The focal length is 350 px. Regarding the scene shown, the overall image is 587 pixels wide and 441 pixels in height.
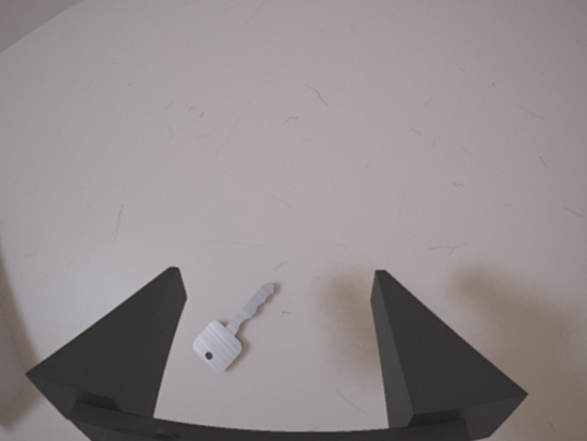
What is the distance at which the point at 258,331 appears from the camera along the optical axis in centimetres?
15.1

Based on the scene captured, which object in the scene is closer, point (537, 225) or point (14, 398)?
point (537, 225)

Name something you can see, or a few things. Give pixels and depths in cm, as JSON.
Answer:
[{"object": "key", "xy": [226, 335], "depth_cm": 14.9}]

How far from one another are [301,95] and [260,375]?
0.458ft

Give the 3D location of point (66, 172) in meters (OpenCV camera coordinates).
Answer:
(-0.151, -0.031, 0.194)

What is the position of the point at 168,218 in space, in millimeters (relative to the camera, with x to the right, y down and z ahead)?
(-65, -1, 171)

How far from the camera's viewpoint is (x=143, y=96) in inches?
7.62

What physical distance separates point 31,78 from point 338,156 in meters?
0.29

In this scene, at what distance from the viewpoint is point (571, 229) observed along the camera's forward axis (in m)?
0.13

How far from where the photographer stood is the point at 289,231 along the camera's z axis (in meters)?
0.16

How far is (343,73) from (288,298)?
4.68 inches

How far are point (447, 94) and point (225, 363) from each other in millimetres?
172

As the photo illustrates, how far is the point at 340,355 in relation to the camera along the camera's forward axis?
142mm

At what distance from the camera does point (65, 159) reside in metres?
0.20

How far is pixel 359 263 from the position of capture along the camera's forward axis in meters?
0.15

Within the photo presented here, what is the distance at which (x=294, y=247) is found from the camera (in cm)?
15.6
